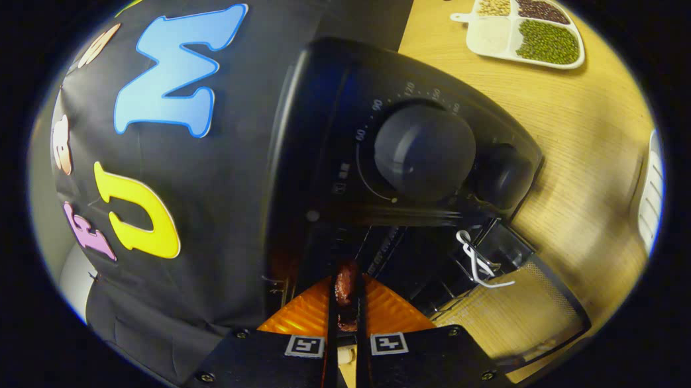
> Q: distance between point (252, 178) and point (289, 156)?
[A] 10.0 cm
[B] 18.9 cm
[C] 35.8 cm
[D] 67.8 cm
C
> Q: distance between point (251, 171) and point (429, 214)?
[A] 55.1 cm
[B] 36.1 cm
B
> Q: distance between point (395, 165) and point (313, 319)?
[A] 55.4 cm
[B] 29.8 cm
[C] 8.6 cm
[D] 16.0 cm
C
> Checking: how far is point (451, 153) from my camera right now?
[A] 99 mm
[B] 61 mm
B
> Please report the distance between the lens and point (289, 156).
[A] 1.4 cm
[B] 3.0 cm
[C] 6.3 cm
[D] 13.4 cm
C
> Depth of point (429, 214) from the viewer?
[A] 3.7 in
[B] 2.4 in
A
